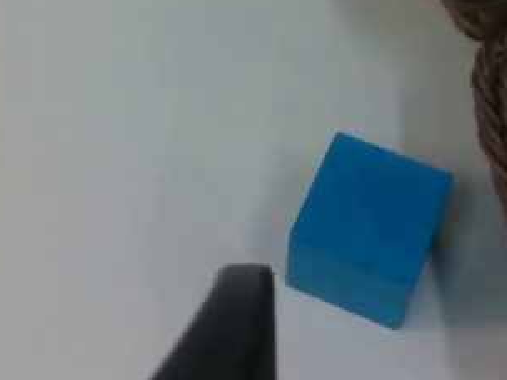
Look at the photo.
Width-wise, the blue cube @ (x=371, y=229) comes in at 0.050 m.
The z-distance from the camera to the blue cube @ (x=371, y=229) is 0.379 m.
